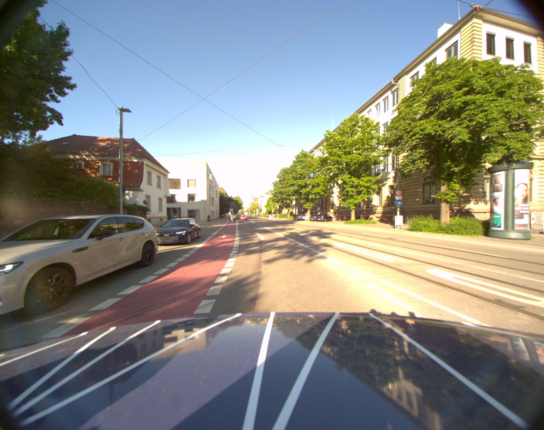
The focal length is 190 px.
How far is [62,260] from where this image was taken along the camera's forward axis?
11.4ft

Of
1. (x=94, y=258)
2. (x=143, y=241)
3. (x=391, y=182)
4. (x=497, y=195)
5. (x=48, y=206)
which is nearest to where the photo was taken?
(x=94, y=258)

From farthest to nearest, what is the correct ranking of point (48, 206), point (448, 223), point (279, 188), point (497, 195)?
point (279, 188) → point (448, 223) → point (497, 195) → point (48, 206)

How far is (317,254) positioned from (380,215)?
25.2 meters

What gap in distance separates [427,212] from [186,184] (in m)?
43.5

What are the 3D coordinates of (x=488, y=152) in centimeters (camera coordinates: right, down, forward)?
(1228, -371, 1091)

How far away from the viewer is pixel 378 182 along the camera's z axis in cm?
2881

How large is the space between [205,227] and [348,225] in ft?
60.9

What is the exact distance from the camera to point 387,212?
2720cm

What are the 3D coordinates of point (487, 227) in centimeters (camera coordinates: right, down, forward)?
(1451, 72, 1292)

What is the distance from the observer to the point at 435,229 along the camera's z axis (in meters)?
14.6

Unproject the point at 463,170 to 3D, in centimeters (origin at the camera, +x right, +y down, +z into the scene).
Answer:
(1260, -307, 1264)

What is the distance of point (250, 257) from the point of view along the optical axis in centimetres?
762

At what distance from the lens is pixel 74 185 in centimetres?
1392

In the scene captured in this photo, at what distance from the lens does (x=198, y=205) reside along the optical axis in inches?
1727

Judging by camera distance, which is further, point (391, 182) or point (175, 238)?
point (391, 182)

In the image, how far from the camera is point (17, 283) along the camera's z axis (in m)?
2.83

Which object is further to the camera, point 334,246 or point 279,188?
point 279,188

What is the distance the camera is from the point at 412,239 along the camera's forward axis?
40.4 feet

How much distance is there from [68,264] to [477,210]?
85.1ft

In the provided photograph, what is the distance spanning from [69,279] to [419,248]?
1186 centimetres

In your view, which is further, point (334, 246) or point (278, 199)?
point (278, 199)

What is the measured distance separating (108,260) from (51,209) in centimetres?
1002
